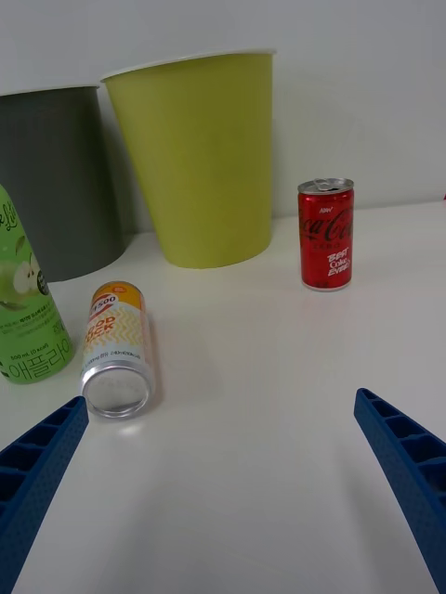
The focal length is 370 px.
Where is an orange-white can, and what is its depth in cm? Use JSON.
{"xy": [116, 368], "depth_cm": 23.9}
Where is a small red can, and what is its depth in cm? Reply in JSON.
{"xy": [325, 215], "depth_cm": 33.5}
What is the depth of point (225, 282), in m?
0.43
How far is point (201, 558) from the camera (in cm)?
17.8
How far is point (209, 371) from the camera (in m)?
0.30
